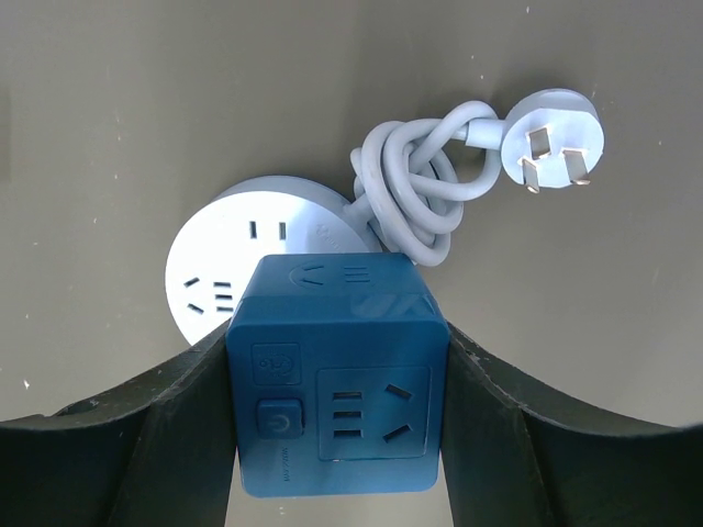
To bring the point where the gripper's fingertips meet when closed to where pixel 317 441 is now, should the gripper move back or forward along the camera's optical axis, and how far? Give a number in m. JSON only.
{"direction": "back", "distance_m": 0.032}

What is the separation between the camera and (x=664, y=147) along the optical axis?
18.1 centimetres

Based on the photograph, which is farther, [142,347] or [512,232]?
[142,347]

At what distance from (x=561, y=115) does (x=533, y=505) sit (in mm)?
141

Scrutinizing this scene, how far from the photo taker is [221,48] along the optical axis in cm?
17.8

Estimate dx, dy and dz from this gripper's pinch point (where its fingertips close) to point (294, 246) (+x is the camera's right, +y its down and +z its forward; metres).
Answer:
(-0.019, -0.028, 0.025)

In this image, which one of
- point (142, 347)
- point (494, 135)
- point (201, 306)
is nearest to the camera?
point (494, 135)

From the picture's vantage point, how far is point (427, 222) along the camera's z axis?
0.522ft

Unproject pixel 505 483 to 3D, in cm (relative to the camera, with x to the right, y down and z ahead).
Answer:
(2.8, 3.9, 7.6)

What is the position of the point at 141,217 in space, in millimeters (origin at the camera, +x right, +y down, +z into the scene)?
(-104, -24, 212)

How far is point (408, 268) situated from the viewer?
14.1cm

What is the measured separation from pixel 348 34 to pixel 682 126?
5.67 inches

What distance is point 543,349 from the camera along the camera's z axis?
0.226 metres

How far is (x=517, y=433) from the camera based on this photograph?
70mm

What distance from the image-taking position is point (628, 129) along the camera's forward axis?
7.06 inches

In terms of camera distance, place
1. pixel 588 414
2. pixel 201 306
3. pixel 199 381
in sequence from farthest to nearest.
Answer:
1. pixel 201 306
2. pixel 199 381
3. pixel 588 414

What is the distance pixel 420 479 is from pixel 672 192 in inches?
6.62

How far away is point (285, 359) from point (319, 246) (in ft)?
0.235

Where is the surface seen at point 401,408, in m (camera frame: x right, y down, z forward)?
(0.013, 0.038, 0.115)

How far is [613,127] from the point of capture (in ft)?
0.590

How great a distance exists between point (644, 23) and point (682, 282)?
0.119m

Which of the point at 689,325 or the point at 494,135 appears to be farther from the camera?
the point at 689,325

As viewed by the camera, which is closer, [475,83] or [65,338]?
[475,83]

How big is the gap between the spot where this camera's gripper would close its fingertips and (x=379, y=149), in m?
0.065

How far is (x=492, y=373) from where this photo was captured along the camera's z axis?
0.309ft

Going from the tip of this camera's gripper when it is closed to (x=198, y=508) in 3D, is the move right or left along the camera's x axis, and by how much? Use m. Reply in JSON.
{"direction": "left", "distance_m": 0.029}
